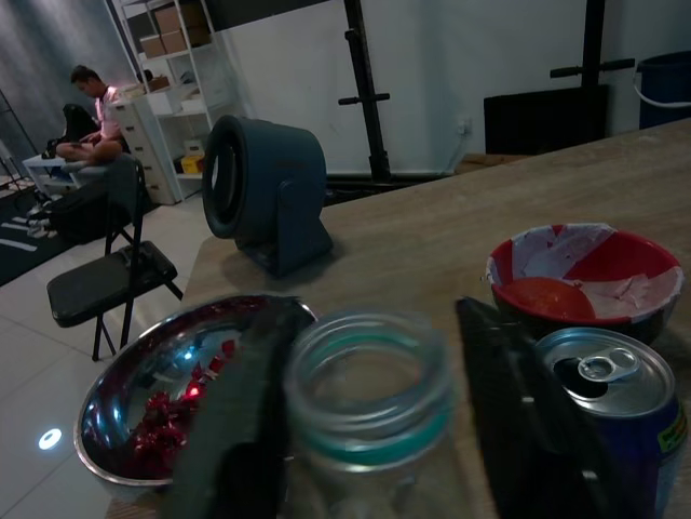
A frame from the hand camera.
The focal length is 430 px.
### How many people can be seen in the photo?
One person

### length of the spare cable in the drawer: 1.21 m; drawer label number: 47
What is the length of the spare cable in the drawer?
1.21 m

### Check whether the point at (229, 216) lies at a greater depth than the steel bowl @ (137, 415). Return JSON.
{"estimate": true}

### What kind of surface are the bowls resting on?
They are on a light brown wood-look tabletop.

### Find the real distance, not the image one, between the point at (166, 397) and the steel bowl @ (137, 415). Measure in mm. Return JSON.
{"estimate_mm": 22}

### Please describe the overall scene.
A gripper's dark fingers are on either side of an open clear jar at a table that also holds a metal bowl of shiny red items, a red and white bowl, a drink can and a dark round device on a stand. Behind the table are a black folding chair, white shelves with boxes, and a person sitting on the left.

